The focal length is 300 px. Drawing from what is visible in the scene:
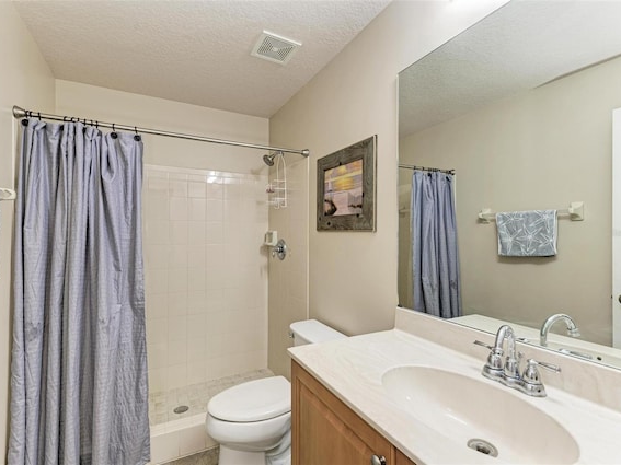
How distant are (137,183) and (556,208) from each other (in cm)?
183

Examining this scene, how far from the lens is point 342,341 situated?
3.79ft

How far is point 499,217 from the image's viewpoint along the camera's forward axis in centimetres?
103

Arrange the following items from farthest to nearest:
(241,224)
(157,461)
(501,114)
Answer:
(241,224), (157,461), (501,114)

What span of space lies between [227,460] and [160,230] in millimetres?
1577

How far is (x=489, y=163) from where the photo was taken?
104cm

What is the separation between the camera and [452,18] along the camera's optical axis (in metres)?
1.13

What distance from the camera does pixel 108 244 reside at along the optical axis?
152cm

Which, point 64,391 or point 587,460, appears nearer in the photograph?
point 587,460

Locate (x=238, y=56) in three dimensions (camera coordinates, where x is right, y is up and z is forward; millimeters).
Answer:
(-425, 1027, 1730)

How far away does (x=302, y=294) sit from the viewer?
82.6 inches

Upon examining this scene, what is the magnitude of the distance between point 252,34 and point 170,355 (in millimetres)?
2258

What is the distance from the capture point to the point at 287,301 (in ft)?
7.61

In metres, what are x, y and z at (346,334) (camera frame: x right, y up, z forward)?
(0.19, -0.56, 1.65)

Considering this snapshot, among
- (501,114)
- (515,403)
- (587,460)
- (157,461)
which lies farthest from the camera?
(157,461)

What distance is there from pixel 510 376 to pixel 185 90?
2.41 metres

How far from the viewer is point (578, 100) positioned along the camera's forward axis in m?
0.83

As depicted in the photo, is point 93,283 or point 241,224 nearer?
point 93,283

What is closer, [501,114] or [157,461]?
[501,114]

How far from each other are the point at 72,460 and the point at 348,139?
2.07 meters

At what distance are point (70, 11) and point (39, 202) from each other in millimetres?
902

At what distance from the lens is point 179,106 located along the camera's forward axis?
7.65 feet

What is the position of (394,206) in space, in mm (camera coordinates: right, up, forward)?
(380, 119, 1374)
